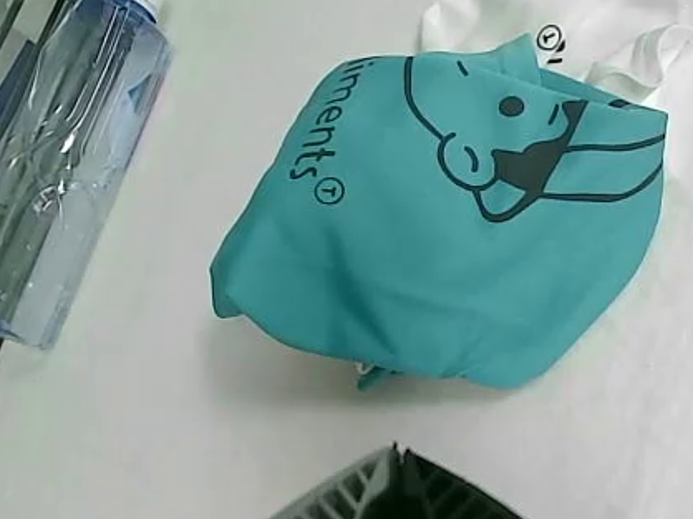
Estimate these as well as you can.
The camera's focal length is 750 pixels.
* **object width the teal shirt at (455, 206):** 15.6 centimetres
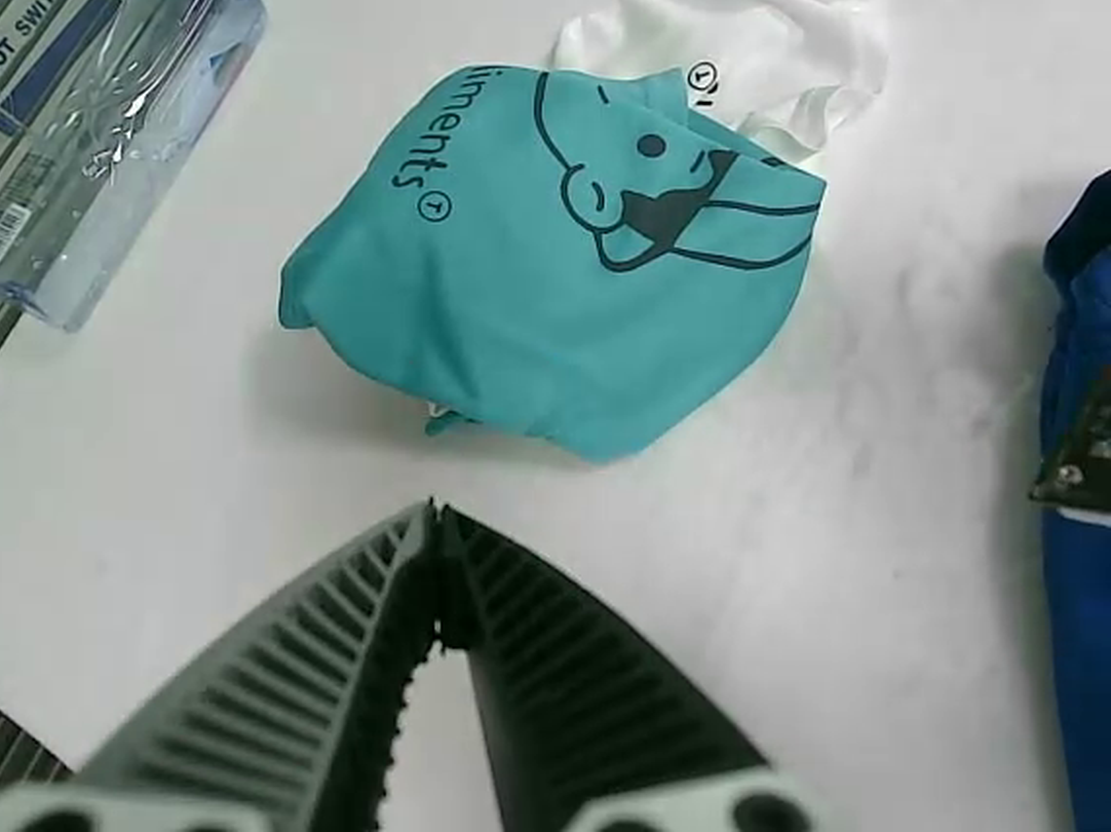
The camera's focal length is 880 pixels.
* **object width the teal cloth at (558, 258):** 16.1 centimetres
